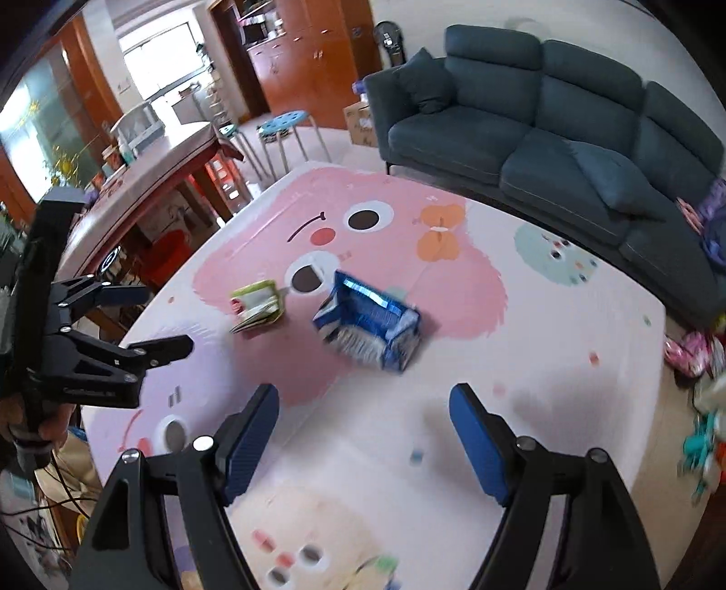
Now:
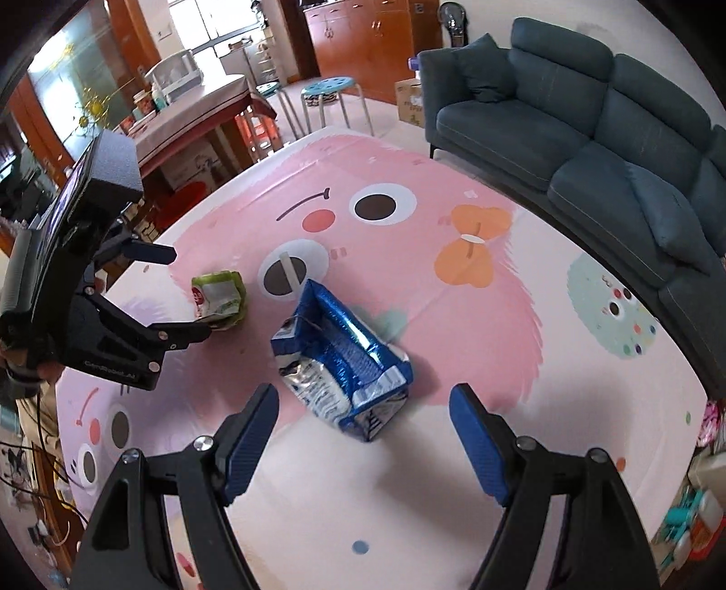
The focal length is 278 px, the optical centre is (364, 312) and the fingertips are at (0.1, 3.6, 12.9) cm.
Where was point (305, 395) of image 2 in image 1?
[348, 350]
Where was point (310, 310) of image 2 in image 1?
[341, 291]
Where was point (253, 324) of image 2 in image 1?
[291, 316]
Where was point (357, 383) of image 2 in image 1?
[385, 328]
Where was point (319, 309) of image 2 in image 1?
[347, 290]
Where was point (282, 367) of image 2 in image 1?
[326, 336]
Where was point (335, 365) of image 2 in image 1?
[367, 323]
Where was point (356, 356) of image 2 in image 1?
[380, 313]
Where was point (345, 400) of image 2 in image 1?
[379, 341]
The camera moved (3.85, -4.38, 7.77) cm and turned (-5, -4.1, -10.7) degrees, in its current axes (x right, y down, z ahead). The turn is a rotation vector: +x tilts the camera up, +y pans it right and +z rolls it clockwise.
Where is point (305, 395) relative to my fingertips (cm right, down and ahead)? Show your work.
Same point in image 1: (348, 350)
Lens distortion: small
With the camera's turn undone = (348, 350) rotated by (5, 4.1, 10.7) degrees = (363, 324)
Disparity in y = 324 - 395 = -71 px
Pixels from centre = 324 - 312 = 12 px
Depth = (focal length × move down - pixels from centre × move ahead) / disparity = (278 × (-4.38) - 12 × 7.77) / (-71) = (-1217.64 - 93.24) / (-71) = -1310.88 / (-71) = 18.5 cm
Right of the camera ≈ -4.1 cm
Down from the camera ≈ 5.8 cm
From the fingertips = (right, down, depth) - fingertips = (-4.1, 5.8, 18.5) - (0.1, 3.6, 12.9) = (-4.2, 2.2, 5.6) cm
Would closing now pinch that exact spot? no
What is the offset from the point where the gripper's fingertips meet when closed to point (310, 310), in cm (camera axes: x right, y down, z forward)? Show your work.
Same point in image 1: (341, 291)
Lens distortion: small
With the camera's turn undone = (341, 291) rotated by (5, 4.1, 10.7) degrees = (367, 265)
Disparity in x = 367 - 310 = 57 px
Pixels from centre = 367 - 364 = 3 px
Depth = (focal length × move right - pixels from centre × move ahead) / disparity = (278 × 3.85 - 3 × 7.77) / 57 = (1070.3 - 23.31) / 57 = 1046.99 / 57 = 18.4 cm
Right of the camera = (x - centre x) × depth / focal length = (310 - 364) × 18.4 / 278 = -3.6 cm
Down from the camera = (y - centre y) × depth / focal length = (310 - 312) × 18.4 / 278 = -0.1 cm
From the fingertips = (right, down, depth) - fingertips = (-3.6, -0.1, 18.4) - (0.1, 3.6, 12.9) = (-3.7, -3.7, 5.5) cm
Would closing now pinch that exact spot? no
